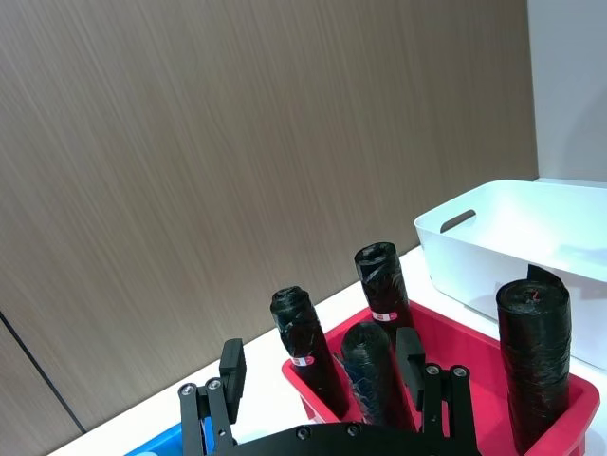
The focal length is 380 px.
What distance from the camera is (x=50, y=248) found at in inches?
17.85

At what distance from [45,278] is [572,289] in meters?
0.589

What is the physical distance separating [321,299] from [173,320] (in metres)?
0.248

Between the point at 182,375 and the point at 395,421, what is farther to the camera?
the point at 182,375

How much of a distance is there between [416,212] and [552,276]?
17.56 inches

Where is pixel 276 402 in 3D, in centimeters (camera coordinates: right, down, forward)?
(-3.6, 22.5, 46.8)

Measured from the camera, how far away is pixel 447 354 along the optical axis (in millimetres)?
423

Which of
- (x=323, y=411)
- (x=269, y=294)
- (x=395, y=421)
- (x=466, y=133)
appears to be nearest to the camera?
(x=395, y=421)

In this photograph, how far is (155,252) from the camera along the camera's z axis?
0.511 m

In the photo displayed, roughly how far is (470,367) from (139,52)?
53.1 centimetres

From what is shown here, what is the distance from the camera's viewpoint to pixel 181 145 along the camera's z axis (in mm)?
501

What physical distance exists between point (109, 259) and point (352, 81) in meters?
0.447

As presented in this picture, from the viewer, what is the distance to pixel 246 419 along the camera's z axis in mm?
456

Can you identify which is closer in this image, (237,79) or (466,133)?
(237,79)

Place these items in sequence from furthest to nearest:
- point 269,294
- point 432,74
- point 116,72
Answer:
point 432,74 → point 269,294 → point 116,72

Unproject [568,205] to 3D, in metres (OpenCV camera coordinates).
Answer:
(0.376, -0.025, 0.527)

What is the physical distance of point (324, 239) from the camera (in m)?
0.633

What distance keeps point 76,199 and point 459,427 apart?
47.7 cm

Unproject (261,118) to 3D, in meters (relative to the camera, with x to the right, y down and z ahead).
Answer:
(-0.063, -0.152, 0.544)

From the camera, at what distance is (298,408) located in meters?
0.448

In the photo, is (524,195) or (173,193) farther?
(524,195)

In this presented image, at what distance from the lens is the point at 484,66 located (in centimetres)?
72.4

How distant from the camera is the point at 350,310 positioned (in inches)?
23.78
